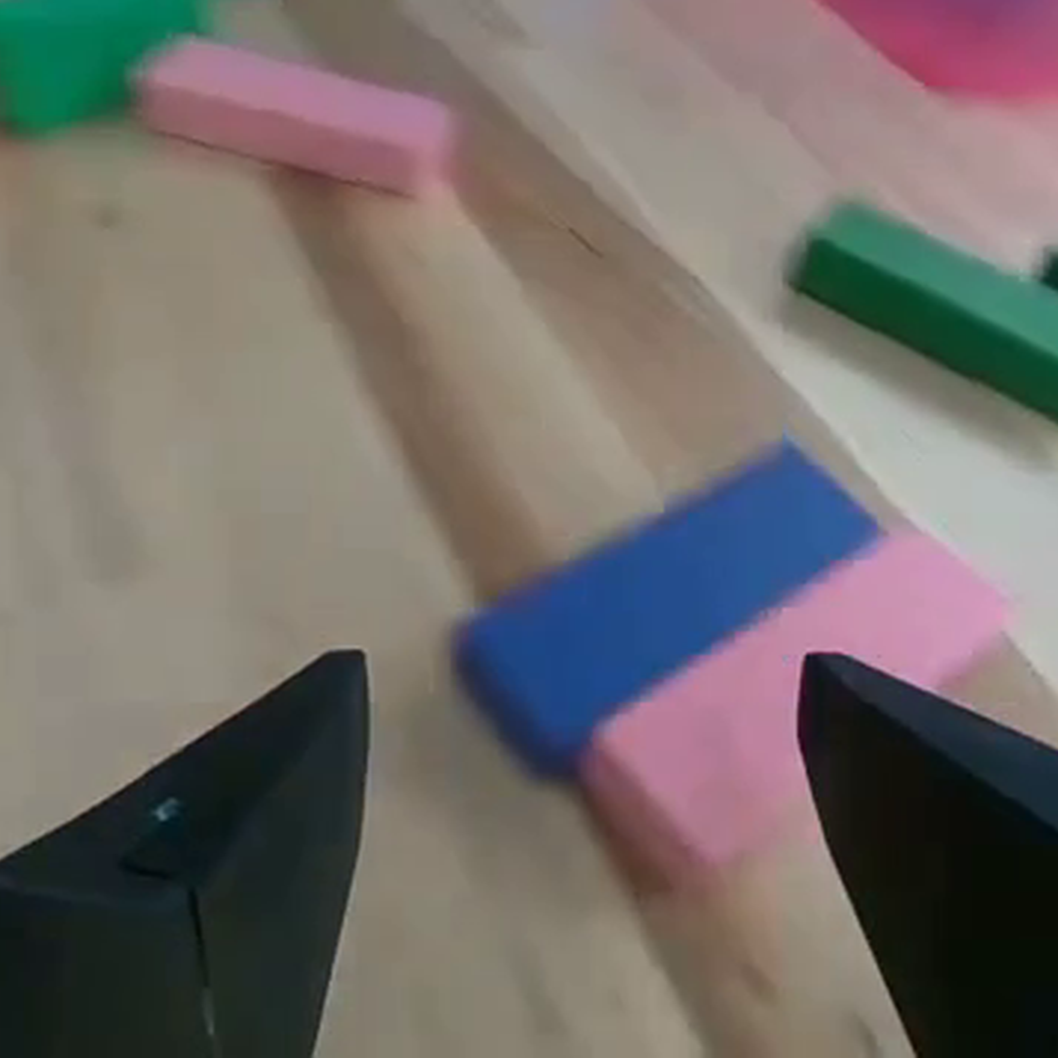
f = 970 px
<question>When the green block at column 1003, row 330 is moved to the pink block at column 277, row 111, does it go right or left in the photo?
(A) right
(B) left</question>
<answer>(B) left</answer>
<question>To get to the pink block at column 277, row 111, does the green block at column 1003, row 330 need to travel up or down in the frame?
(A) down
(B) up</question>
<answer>(B) up</answer>
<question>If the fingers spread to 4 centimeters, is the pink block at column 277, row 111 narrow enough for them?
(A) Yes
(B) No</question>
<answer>(A) Yes</answer>
